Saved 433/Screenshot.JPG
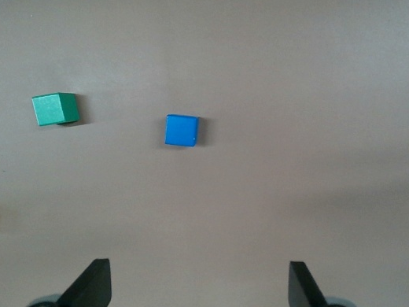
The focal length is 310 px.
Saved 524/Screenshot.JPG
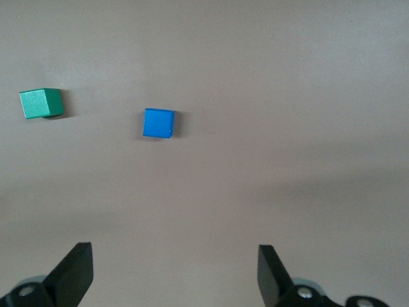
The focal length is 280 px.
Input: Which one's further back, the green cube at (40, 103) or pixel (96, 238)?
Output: pixel (96, 238)
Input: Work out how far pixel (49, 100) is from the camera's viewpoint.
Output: 503 mm
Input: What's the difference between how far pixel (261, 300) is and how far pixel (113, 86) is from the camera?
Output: 84 mm
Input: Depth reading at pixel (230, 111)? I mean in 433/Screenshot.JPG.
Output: 543 mm
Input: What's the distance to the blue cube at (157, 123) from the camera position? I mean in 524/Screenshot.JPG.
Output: 508 mm
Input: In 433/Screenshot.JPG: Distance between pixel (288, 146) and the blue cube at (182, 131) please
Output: 192 mm
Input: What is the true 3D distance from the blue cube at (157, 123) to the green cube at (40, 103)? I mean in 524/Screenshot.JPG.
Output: 213 mm
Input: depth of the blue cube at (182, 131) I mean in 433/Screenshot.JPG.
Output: 515 mm
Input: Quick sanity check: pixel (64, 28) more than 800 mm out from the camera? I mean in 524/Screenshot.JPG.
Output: no
